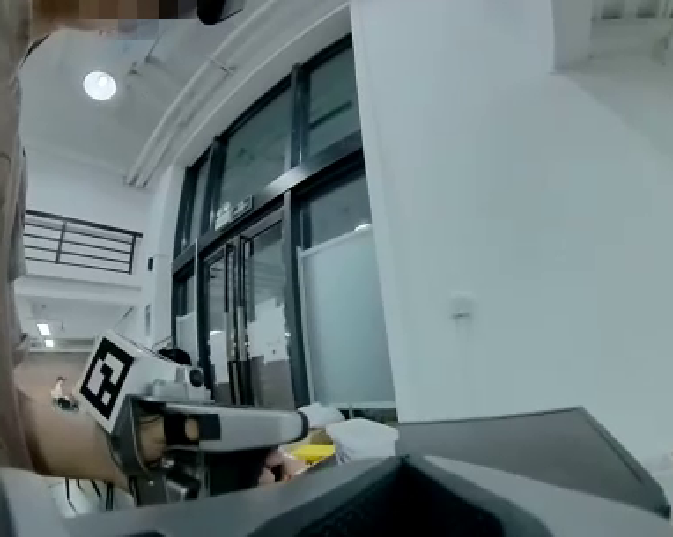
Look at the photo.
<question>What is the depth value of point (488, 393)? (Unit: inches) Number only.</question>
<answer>35.0</answer>
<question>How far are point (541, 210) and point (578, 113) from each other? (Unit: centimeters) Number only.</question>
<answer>56.7</answer>
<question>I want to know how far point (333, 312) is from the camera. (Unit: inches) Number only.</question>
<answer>75.6</answer>
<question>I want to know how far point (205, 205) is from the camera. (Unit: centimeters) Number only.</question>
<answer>365.6</answer>
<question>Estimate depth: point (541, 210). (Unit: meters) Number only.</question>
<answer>0.911</answer>
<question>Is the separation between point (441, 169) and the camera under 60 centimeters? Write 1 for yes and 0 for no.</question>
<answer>0</answer>
